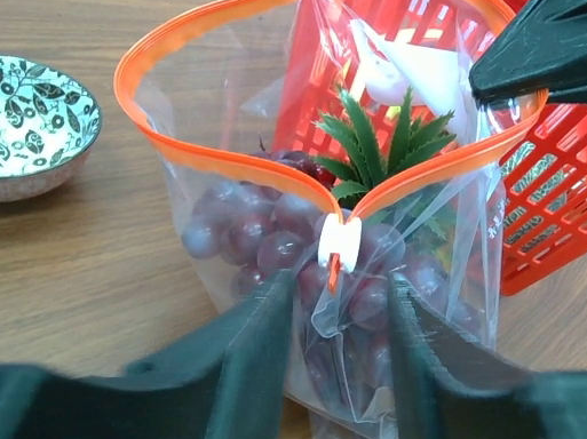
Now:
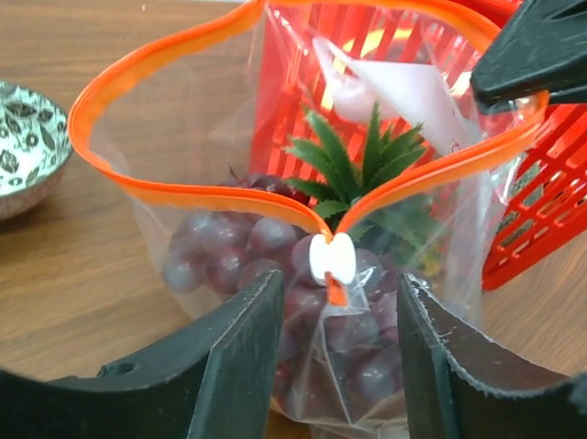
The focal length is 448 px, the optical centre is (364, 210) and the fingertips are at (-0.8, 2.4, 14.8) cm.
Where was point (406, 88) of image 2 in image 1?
[435, 75]
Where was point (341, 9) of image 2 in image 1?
out of view
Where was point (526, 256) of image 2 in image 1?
[546, 263]
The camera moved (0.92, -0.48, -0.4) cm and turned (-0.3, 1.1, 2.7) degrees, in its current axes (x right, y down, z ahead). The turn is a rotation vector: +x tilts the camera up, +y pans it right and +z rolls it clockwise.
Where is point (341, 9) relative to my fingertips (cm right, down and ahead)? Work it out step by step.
Same point in image 1: out of view, so can't triangulate
Depth by eye ~ 23.3 cm
Right of the camera = (x - centre x) * depth / focal length = (341 - 364) * 23.3 / 448 = -1.2 cm
Down from the camera = (y - centre y) * depth / focal length = (9 - 210) * 23.3 / 448 = -10.5 cm
From the fingertips = (right, down, depth) - fingertips = (-1.2, -10.5, 23.3) - (-0.8, 2.4, 14.8) = (-0.4, -12.9, 8.5) cm
Is that point where the fingertips would close? no
